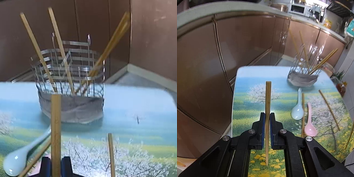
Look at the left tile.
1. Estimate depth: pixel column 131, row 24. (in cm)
122.0 centimetres
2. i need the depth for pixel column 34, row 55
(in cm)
65.2 centimetres
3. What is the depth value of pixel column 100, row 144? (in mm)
327 millimetres
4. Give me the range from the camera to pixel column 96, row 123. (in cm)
37.4 centimetres
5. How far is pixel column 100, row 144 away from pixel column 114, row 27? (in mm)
909 millimetres
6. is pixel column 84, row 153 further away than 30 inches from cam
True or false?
False
